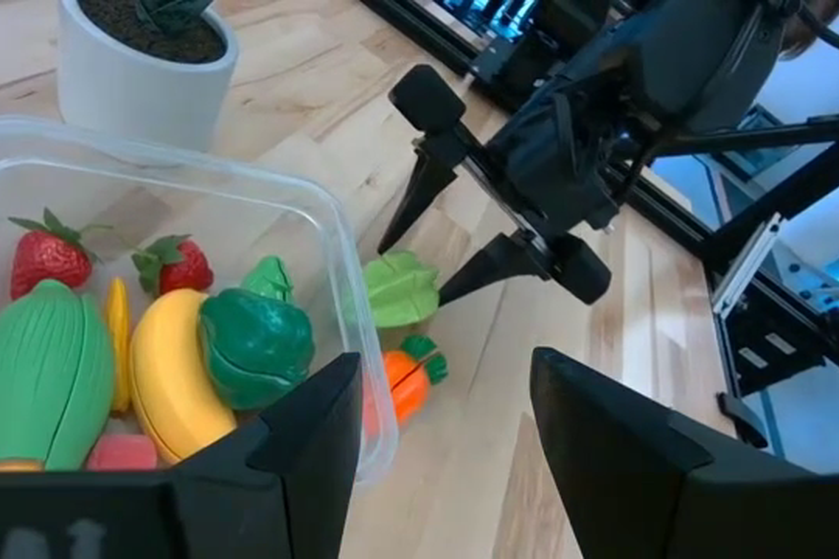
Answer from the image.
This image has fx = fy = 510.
Question: L/R offset to the container at (25, 163) from the tips?
Answer: 17.0 cm to the left

Question: Work out how much the end effector should move sideways and vertically to point at the white pot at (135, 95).
Answer: 15.7 cm to the left, 5.9 cm up

Question: How far must you still advance to be level with the green pod at (31, 396)?
Answer: 5.1 cm

Question: Move the end effector until it points at the green pod at (31, 396) — how far in each direction, sideways and vertical?
Answer: 13.7 cm to the left, 4.0 cm down

Question: How far must the end effector move forward until its tips are level with the banana at (184, 416)?
Answer: 7.9 cm

